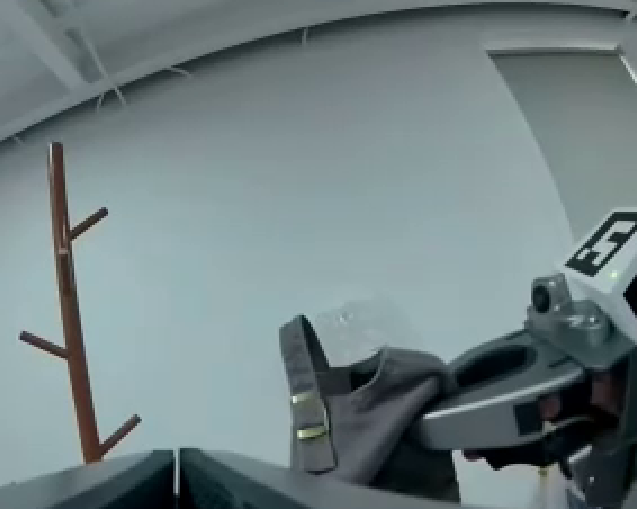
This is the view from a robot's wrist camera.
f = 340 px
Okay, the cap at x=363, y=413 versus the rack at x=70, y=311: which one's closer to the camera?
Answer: the cap
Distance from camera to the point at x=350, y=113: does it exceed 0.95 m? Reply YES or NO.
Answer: YES
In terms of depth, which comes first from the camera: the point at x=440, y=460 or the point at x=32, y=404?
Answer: the point at x=440, y=460
